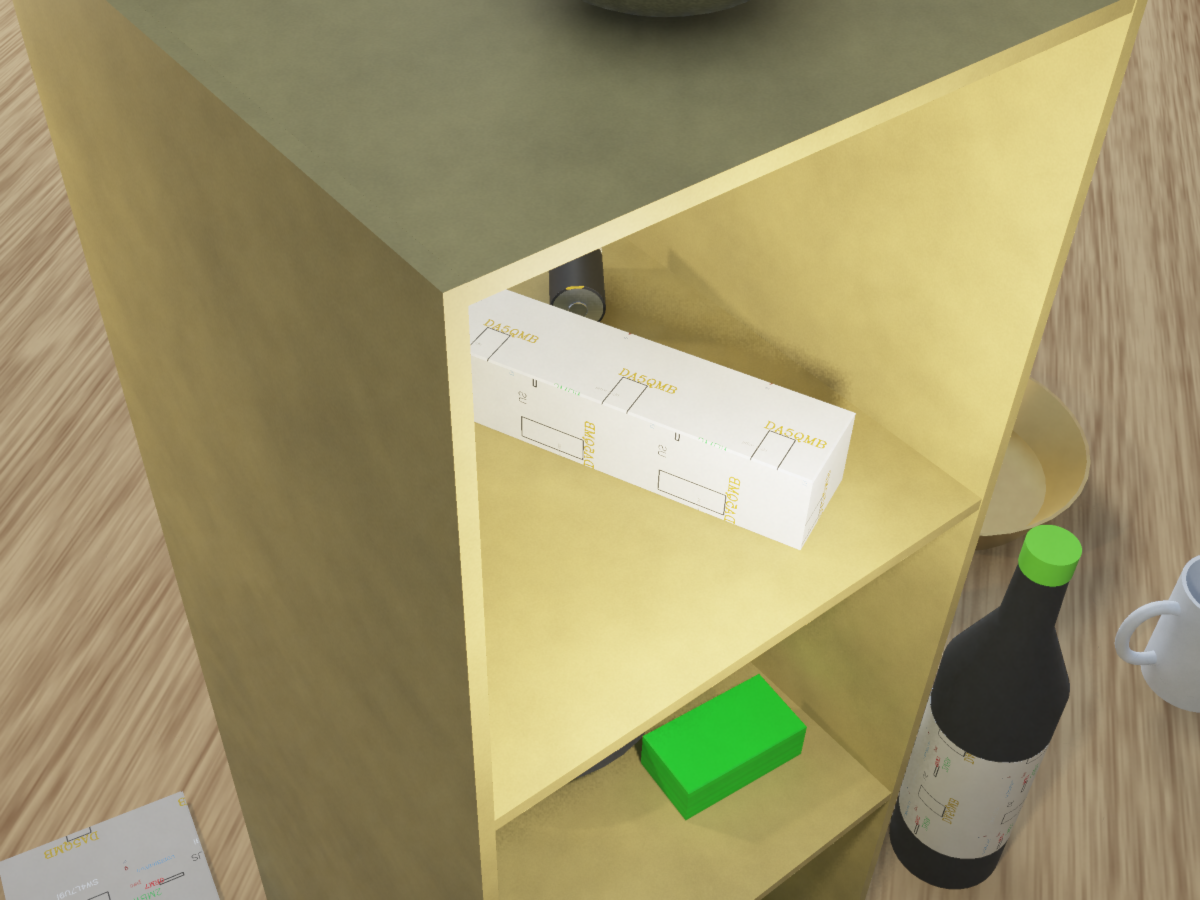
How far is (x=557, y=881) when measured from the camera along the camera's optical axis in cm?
67.7

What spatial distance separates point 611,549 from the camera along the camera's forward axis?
54.2 cm

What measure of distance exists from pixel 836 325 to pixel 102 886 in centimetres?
62.2

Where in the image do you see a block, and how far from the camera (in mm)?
[722, 746], 706 mm

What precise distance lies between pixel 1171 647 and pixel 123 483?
0.86 meters

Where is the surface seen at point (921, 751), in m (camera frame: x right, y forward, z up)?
(0.204, 0.872, -0.191)

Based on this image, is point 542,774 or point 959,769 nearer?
point 542,774

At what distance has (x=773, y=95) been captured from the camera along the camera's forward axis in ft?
1.20

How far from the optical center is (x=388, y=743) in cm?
49.3

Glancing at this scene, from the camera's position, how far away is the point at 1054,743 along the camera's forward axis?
39.90 inches

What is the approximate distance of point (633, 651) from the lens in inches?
19.90

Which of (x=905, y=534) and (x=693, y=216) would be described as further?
(x=693, y=216)

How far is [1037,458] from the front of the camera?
4.034 feet

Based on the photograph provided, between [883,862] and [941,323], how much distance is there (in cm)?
52.0

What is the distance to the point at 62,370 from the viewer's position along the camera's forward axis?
4.232 ft

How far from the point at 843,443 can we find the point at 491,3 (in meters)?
0.23

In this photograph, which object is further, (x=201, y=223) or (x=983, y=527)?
(x=983, y=527)

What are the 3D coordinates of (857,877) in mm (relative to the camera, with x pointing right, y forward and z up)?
(147, 785, -244)

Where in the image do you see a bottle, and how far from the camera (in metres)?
(987, 724), 0.803 metres
